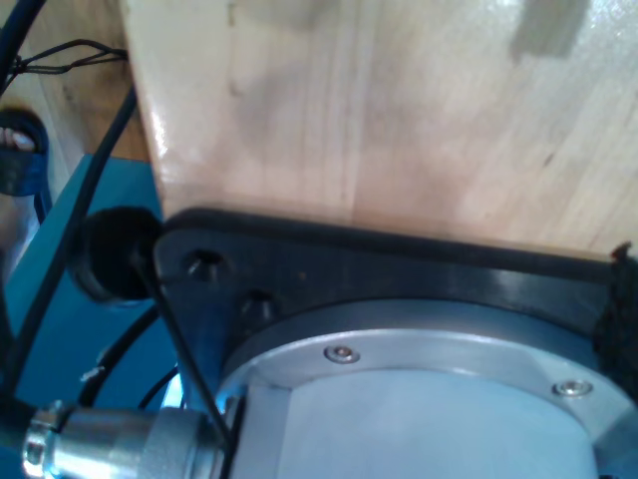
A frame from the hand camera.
In this picture, how far from the camera is the surface at (278, 335), in mm? Answer: 142
Okay, how far behind the surface at (469, 370) does the surface at (48, 131) sit, in mm? Answer: 980
Range to the surface at (288, 121), in mm? Answer: 121
Quick sanity check: the surface at (411, 69) more than 200 millimeters out from the camera? True or false? Answer: False.
How far away does the surface at (380, 378) sit from the point where this was shot, in mm? Answer: 140
